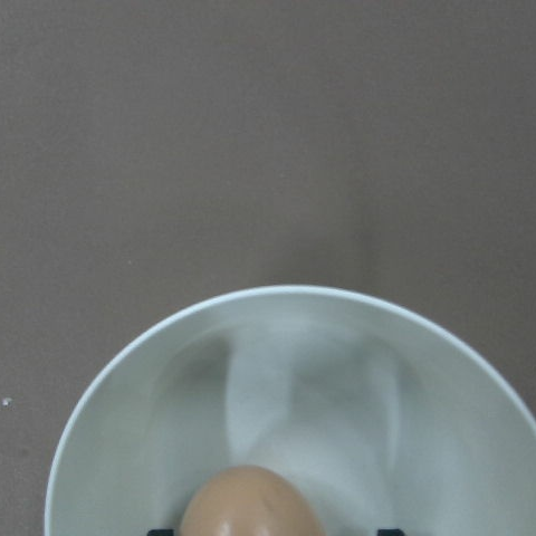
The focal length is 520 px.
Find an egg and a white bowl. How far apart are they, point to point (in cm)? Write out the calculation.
Egg: at (246, 501), depth ≈ 14.6 cm
White bowl: at (331, 388), depth ≈ 15.5 cm
Difference in the image plane ≈ 3.9 cm
Depth difference = 15.5 - 14.6 = 0.9 cm
Straight-line distance = √(difference in the image plane² + depth difference²) = √(3.9² + 0.9²) = 4.0 cm
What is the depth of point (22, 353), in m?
0.174
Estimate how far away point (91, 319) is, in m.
0.171
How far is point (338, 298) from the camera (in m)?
0.124
